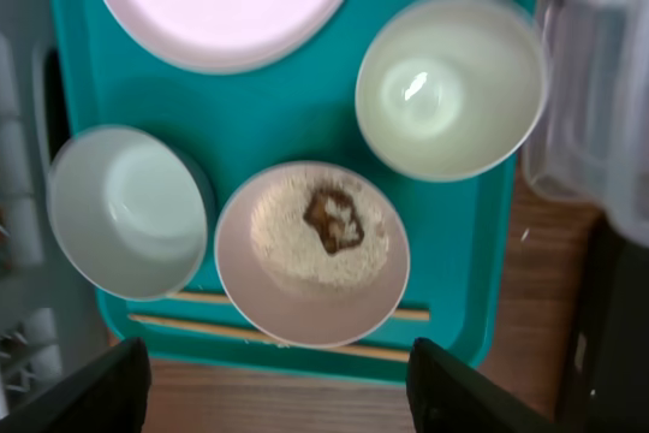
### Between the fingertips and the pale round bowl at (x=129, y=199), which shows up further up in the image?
the pale round bowl at (x=129, y=199)

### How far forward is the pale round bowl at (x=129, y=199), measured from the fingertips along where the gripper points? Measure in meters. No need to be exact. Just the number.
0.21

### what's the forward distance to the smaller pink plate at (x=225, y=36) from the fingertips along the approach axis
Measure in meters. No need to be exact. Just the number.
0.21

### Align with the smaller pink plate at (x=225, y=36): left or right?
left

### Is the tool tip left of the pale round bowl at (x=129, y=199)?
no

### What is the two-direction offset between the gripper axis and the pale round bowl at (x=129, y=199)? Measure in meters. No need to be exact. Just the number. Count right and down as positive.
[-0.12, 0.05]

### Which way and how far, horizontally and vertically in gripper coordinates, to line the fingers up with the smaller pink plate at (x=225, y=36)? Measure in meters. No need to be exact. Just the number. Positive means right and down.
[-0.04, -0.07]

